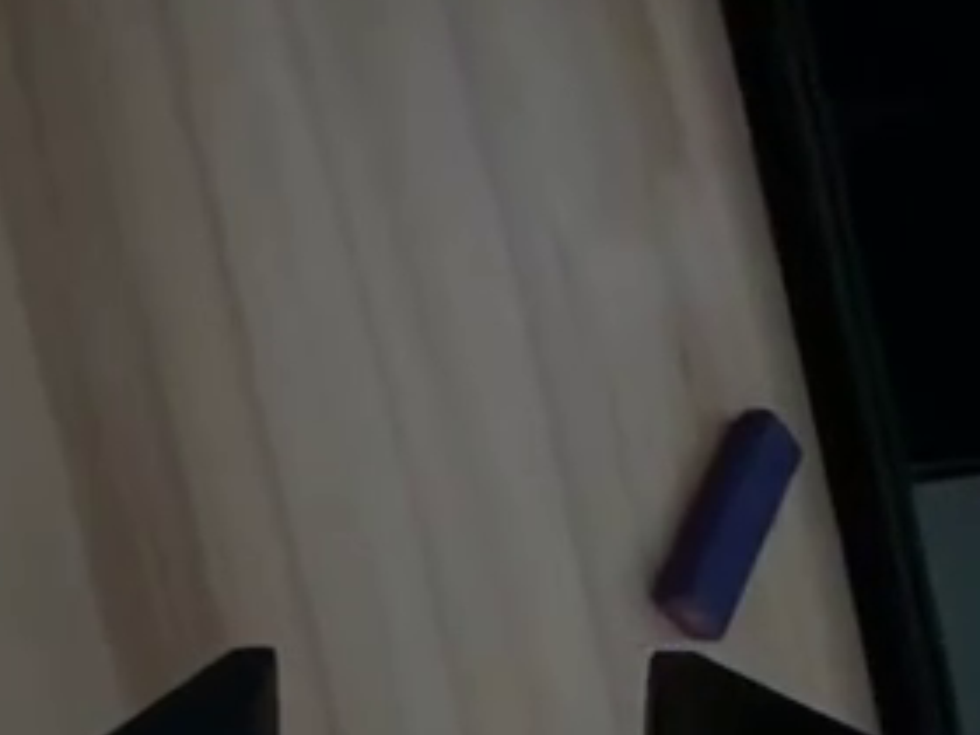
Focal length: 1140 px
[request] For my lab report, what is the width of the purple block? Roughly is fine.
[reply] about 1 inch
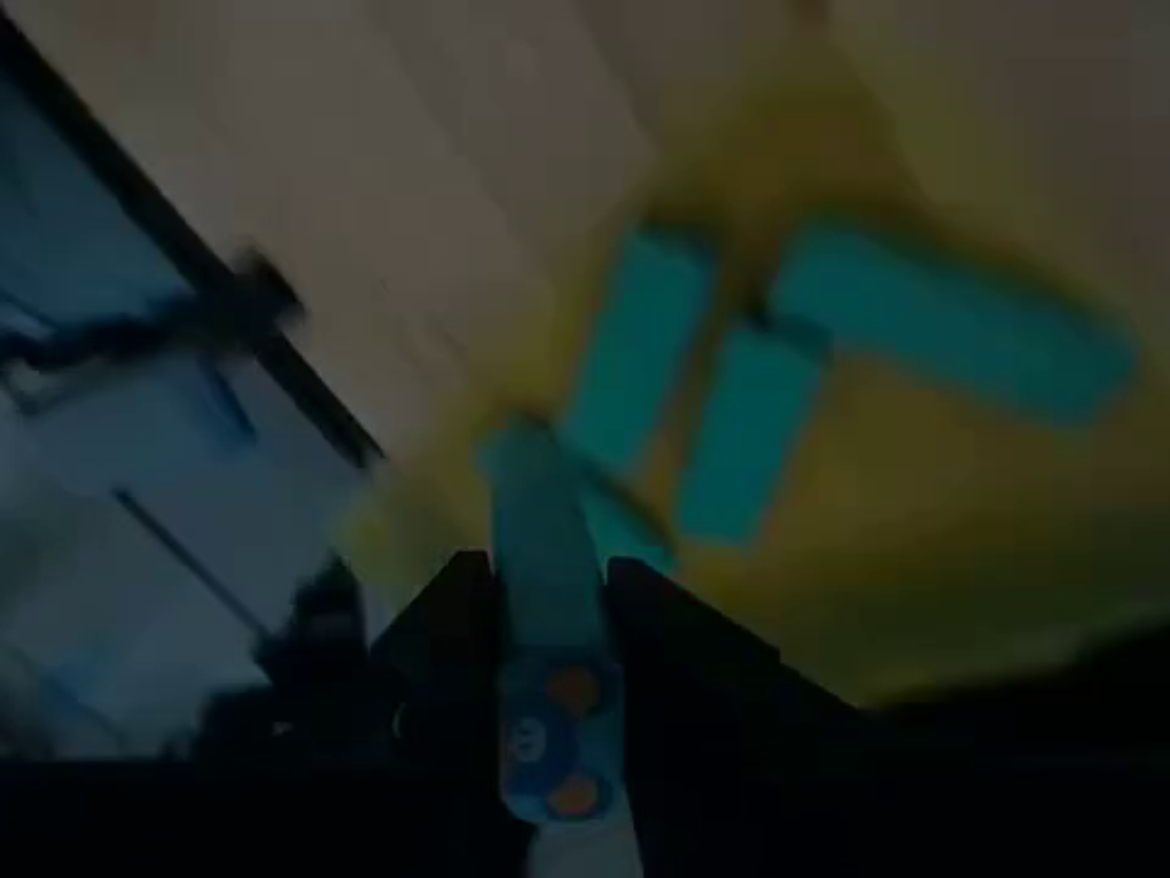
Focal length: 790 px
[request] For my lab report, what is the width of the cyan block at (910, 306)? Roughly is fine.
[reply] about 1 inch
